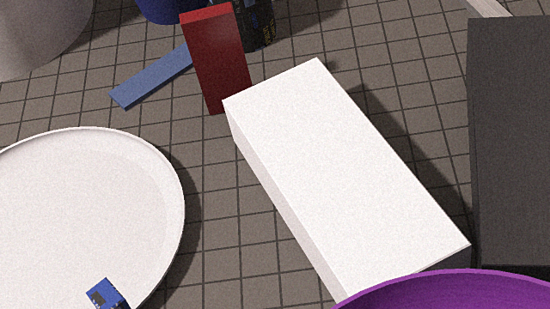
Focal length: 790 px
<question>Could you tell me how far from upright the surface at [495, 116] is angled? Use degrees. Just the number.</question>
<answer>90</answer>
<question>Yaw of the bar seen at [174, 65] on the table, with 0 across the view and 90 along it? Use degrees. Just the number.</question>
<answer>40</answer>
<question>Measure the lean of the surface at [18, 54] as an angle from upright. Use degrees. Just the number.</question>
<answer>0</answer>
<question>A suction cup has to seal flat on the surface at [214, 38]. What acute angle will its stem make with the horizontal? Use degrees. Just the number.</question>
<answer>0</answer>
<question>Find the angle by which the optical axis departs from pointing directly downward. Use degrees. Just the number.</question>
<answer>41</answer>
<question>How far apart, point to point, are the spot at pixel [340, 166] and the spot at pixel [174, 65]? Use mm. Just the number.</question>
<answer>170</answer>
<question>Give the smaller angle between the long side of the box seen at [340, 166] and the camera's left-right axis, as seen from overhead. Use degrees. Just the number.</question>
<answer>64</answer>
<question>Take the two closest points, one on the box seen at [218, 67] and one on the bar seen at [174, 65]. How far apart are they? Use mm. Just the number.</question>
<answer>37</answer>
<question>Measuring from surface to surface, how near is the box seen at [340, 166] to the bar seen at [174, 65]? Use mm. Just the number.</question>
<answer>74</answer>
